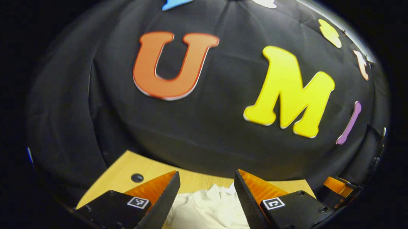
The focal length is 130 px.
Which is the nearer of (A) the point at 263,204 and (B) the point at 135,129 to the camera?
(A) the point at 263,204

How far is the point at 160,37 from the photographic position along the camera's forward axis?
31.6 centimetres

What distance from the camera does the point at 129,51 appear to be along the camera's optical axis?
322 millimetres

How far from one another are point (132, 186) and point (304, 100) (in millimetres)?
747

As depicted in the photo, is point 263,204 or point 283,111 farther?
point 283,111

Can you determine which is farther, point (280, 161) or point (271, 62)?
point (280, 161)

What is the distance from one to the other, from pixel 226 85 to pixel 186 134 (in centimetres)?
25.2

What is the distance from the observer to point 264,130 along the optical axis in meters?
0.420

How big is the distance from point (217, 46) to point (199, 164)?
1.729ft

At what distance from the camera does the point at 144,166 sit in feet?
1.463

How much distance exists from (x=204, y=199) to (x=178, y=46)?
60.4cm

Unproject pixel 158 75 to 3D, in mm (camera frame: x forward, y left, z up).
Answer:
(366, 150, 148)

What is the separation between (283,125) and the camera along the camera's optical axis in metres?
0.397

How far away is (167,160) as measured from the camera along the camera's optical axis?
0.512m

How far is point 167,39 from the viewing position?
0.323 metres

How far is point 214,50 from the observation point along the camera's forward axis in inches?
13.25

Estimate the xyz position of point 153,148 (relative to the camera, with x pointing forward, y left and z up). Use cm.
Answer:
(49.1, 22.7, -16.4)
